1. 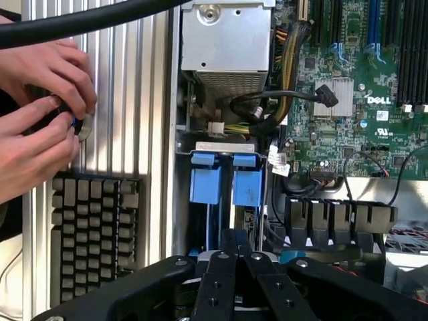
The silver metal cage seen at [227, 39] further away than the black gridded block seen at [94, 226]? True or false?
false
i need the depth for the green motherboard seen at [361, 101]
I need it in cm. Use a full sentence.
From where the picture was taken, the green motherboard seen at [361, 101] is about 31.5 cm away.
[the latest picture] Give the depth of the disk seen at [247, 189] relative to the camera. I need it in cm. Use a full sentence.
Measured from the camera, the disk seen at [247, 189] is 19.9 cm away.
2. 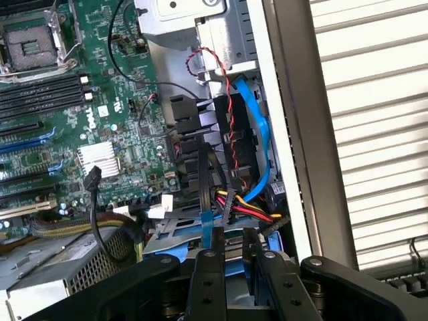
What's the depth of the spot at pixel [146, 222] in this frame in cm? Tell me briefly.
The depth of the spot at pixel [146, 222] is 29.6 cm.
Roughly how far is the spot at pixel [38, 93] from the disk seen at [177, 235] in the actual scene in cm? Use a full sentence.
The vector from the spot at pixel [38, 93] to the disk seen at [177, 235] has a length of 26.2 cm.
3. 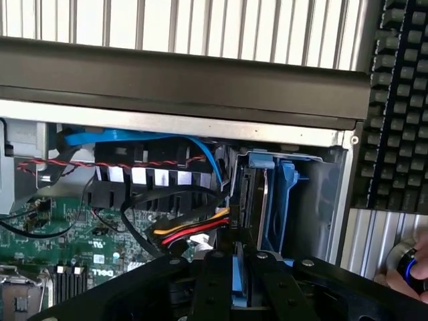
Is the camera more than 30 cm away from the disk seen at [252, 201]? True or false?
false
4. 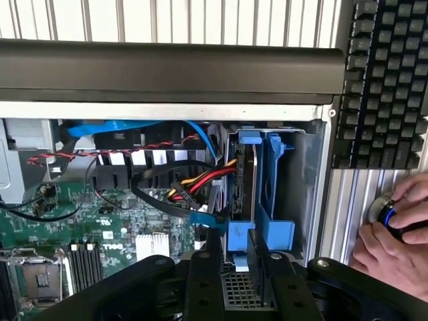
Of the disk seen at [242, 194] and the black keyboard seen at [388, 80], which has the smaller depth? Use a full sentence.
Depth-wise, of the disk seen at [242, 194] and the black keyboard seen at [388, 80], the nearer is the disk.
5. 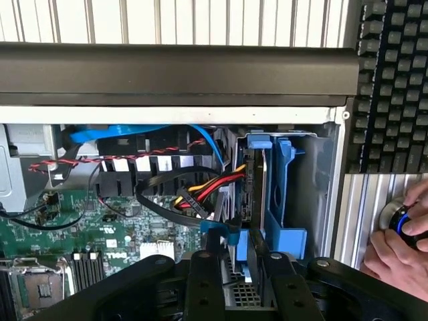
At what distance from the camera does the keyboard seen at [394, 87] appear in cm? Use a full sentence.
In this image, the depth of the keyboard seen at [394, 87] is roughly 30.9 cm.
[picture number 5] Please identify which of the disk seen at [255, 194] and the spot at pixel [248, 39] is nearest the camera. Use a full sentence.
Measured from the camera, the closer of the disk seen at [255, 194] and the spot at pixel [248, 39] is the disk seen at [255, 194].
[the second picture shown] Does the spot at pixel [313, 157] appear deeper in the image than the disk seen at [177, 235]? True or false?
false
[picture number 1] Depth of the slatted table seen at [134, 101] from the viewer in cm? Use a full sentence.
The z-distance from the camera to the slatted table seen at [134, 101] is 36.9 cm.
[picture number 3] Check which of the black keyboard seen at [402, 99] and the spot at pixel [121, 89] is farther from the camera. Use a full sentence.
Comparing how far the black keyboard seen at [402, 99] and the spot at pixel [121, 89] are from the camera, the farther is the black keyboard seen at [402, 99].
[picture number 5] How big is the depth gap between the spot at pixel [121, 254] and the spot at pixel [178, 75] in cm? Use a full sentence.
The distance from the camera to the spot at pixel [121, 254] exceeds that to the spot at pixel [178, 75] by 19.5 cm.
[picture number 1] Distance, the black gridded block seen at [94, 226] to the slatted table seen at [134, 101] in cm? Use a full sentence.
The Euclidean distance from the black gridded block seen at [94, 226] to the slatted table seen at [134, 101] measures 18.1 cm.
